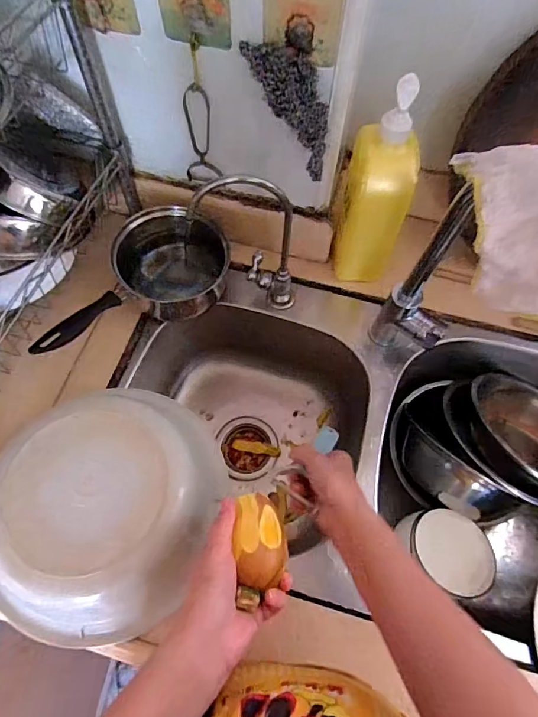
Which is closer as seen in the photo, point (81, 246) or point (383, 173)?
point (383, 173)

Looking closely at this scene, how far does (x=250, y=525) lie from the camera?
0.384 metres

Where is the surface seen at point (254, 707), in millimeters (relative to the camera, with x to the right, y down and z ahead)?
(-10, 252, 314)

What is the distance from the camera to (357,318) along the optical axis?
0.755 meters

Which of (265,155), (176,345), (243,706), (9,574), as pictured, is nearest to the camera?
(243,706)

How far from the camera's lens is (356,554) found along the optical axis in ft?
1.248

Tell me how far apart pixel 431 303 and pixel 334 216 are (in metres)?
0.401

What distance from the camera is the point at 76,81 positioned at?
0.500 metres

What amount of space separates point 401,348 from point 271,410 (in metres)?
0.261

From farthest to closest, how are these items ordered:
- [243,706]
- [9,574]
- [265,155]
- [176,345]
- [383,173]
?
[176,345]
[265,155]
[383,173]
[9,574]
[243,706]

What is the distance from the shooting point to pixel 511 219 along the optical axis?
347 millimetres

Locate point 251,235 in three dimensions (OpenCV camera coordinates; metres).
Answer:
(-0.027, -0.189, 0.672)

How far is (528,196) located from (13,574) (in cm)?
55.6

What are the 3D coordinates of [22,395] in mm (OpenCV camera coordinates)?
(-334, 50, 590)

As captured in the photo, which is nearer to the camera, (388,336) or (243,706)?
(243,706)

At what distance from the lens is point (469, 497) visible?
627 millimetres

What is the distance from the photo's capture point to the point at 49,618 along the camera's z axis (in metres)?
0.446

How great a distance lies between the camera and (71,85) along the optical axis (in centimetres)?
50.4

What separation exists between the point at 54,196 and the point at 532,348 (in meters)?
0.704

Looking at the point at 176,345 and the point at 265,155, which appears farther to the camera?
the point at 176,345

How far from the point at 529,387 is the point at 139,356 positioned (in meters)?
0.604

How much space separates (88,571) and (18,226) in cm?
42.7

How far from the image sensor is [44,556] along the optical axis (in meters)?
0.411
